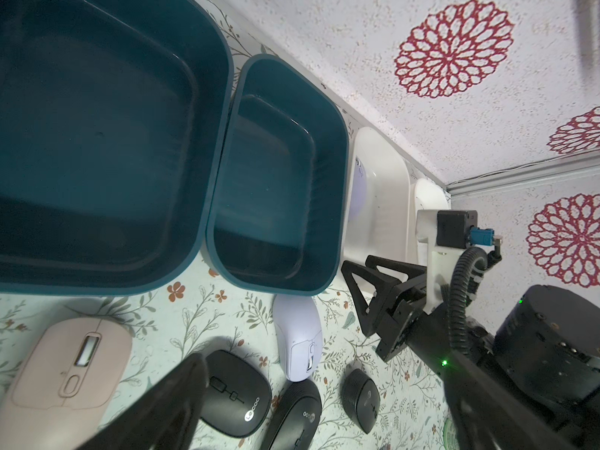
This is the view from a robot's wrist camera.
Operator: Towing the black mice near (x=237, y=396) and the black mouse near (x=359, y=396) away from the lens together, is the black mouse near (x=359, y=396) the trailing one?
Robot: no
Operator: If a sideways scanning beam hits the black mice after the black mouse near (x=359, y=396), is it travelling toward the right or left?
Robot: left
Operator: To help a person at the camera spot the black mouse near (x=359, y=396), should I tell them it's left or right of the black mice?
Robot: right
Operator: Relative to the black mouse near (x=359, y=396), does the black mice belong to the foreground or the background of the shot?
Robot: the foreground
